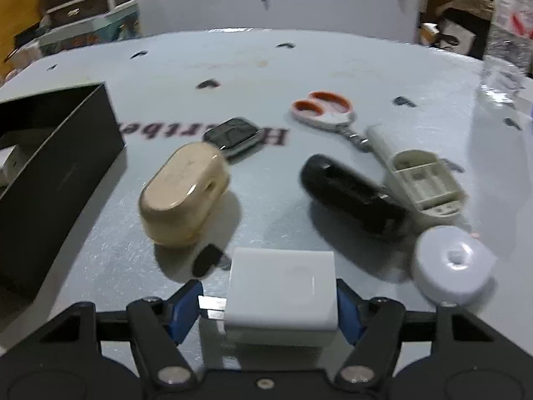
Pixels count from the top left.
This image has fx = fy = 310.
How wide is the black case at (351, 195), for grasping purposes in centimeters?

2.3cm

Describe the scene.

A gripper with blue pads is over a pale table printed with small dark hearts and lettering. It has a white block with metal prongs between its fingers, and nearby are a beige case, a key fob, orange-handled scissors and other small items. A dark open box sits on the left.

Does the beige case at (184, 193) surpass 3cm in width? (yes/no)

yes

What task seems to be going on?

The gripper seems to be picking up or placing a white plug-in adapter.

Say which is more distant from the camera: the beige case at (184, 193) or the worktop at (345, 55).

the worktop

is the white charger block at (283, 288) thinner than 7cm across
(yes/no)

yes

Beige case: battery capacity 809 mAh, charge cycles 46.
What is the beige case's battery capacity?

The beige case's battery capacity is 809 mAh.

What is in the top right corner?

A clear plastic bottle

